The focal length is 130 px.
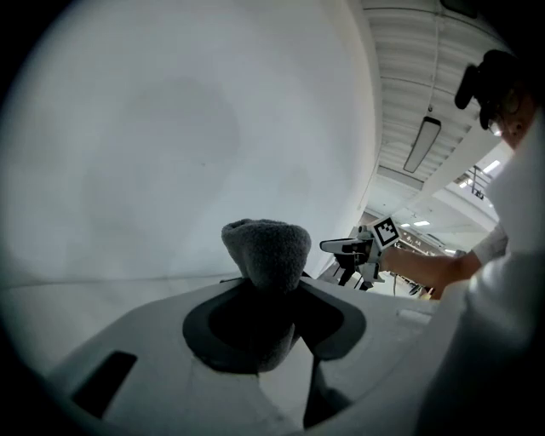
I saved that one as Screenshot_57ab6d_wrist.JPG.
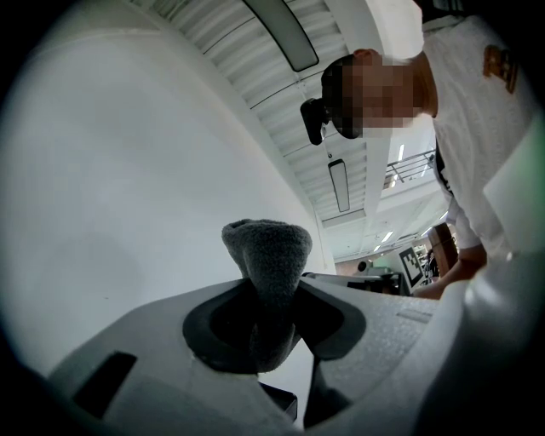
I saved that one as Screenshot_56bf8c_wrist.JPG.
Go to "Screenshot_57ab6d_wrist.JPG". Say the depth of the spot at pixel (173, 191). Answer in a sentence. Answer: The camera sees the spot at pixel (173, 191) at a depth of 179 millimeters.
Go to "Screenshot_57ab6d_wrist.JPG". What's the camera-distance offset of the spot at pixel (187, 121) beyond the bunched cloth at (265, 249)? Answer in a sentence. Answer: From the viewpoint, the spot at pixel (187, 121) is farther than the bunched cloth at (265, 249) by approximately 59 millimeters.
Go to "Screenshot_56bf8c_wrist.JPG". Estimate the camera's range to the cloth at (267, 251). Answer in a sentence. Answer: The depth of the cloth at (267, 251) is 88 millimeters.
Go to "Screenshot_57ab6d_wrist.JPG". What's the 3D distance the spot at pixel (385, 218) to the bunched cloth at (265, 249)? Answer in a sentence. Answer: A straight line from the spot at pixel (385, 218) to the bunched cloth at (265, 249) would be 315 millimeters long.
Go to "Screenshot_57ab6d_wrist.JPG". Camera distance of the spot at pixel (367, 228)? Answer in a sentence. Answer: The z-distance from the camera to the spot at pixel (367, 228) is 291 millimeters.
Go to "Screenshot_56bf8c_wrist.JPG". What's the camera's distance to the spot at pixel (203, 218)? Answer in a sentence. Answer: The picture puts the spot at pixel (203, 218) at a depth of 367 millimeters.
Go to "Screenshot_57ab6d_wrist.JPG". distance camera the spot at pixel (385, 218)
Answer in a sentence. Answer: The spot at pixel (385, 218) lies at roughly 245 millimeters from the camera.
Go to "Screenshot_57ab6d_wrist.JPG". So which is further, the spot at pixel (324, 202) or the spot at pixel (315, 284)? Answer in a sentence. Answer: Depth comparison of the spot at pixel (324, 202) and the spot at pixel (315, 284): the farther is the spot at pixel (324, 202).
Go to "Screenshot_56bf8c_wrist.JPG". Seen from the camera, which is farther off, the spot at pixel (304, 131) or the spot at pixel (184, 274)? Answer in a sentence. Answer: Of the spot at pixel (304, 131) and the spot at pixel (184, 274), the camera is farther from the spot at pixel (304, 131).
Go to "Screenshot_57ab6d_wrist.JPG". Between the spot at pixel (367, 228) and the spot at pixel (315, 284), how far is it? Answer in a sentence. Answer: The distance of the spot at pixel (315, 284) from the spot at pixel (367, 228) is about 293 millimeters.
